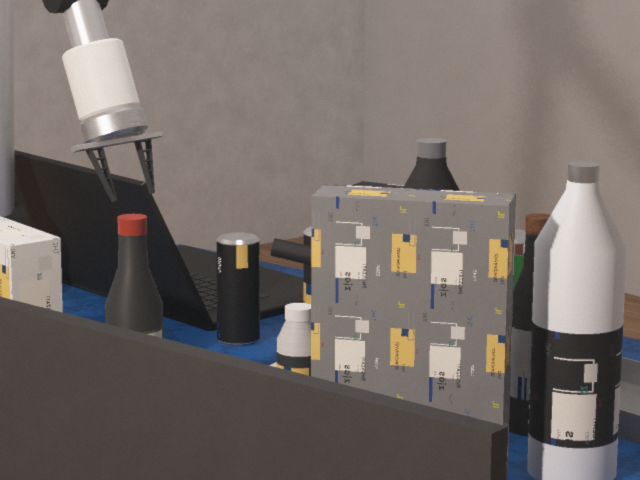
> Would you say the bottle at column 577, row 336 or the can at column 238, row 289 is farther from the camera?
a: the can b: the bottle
a
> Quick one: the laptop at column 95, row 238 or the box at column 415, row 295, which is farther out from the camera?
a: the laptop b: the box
a
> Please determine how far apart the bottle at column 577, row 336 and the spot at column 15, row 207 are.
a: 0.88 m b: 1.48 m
a
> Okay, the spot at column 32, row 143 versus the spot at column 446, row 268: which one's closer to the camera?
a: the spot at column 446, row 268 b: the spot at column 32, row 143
a
